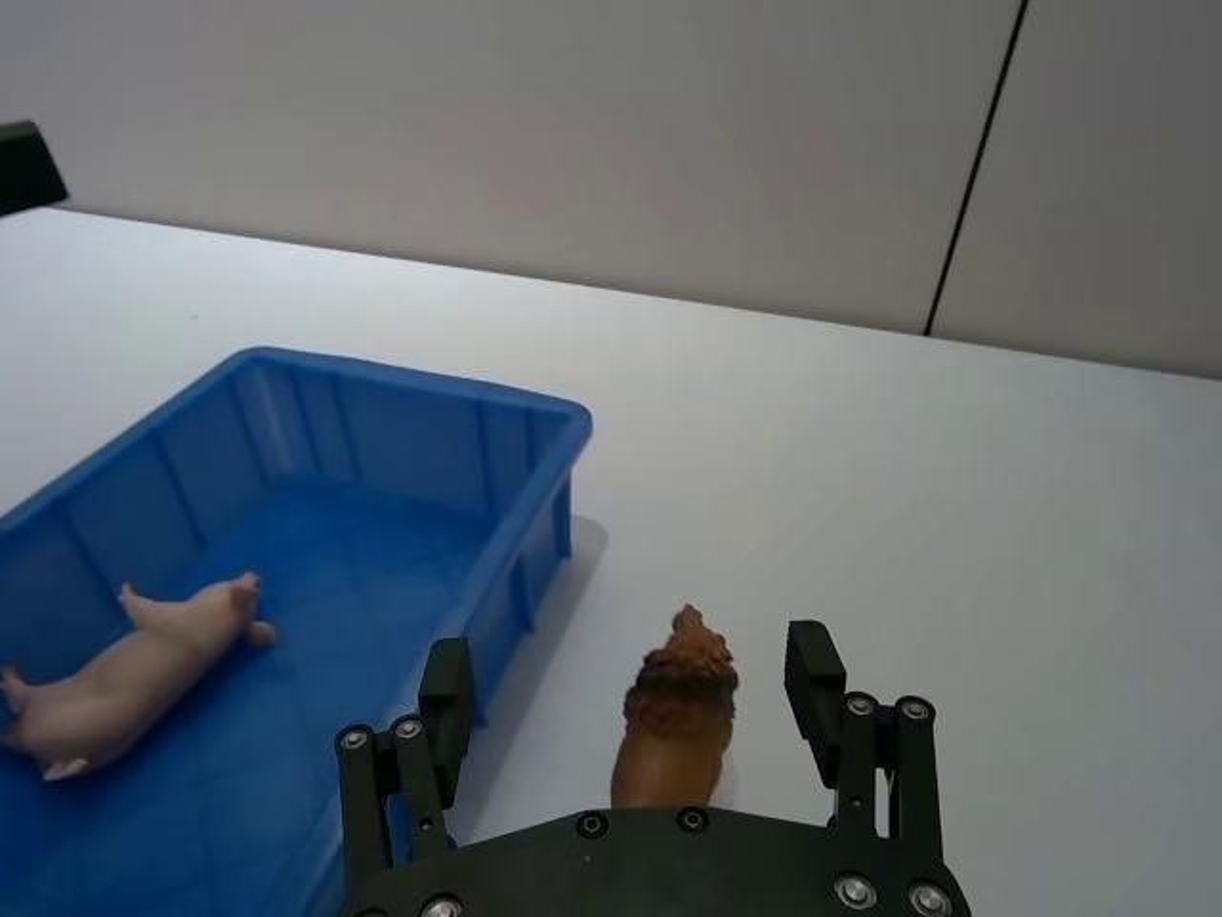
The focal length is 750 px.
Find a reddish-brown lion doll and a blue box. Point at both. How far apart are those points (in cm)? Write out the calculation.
Reddish-brown lion doll: pixel (673, 717), depth ≈ 21.9 cm
Blue box: pixel (411, 381), depth ≈ 33.9 cm
Difference in the image plane ≈ 15.4 cm
Depth difference = 33.9 - 21.9 = 12.0 cm
Distance = √(difference in the image plane² + depth difference²) = √(15.4² + 12.0²) = 19.5 cm
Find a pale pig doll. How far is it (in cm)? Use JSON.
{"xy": [134, 660], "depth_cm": 25.5}
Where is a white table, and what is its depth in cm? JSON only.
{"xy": [898, 461], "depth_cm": 41.4}
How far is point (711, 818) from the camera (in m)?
0.111
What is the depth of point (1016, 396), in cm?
46.0
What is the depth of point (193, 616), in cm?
27.3
